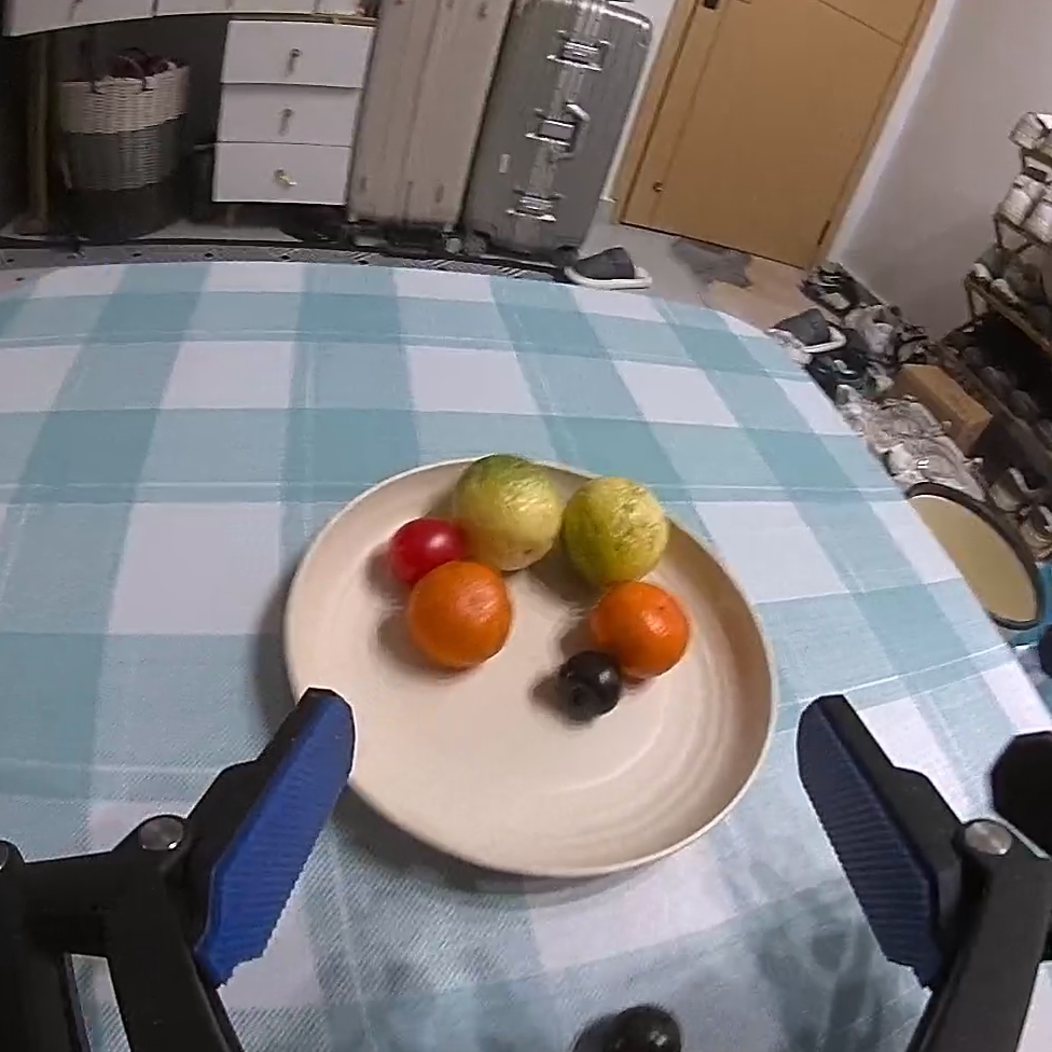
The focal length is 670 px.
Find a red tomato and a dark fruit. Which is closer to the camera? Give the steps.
Red tomato: pixel (428, 541), depth ≈ 26.2 cm
Dark fruit: pixel (644, 1038), depth ≈ 15.5 cm
Compare the depths: 15.5 < 26.2
Answer: dark fruit
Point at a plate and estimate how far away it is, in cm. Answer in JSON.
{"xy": [475, 760], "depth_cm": 23.0}
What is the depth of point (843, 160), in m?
2.112
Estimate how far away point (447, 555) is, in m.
0.265
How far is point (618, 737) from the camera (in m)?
0.254
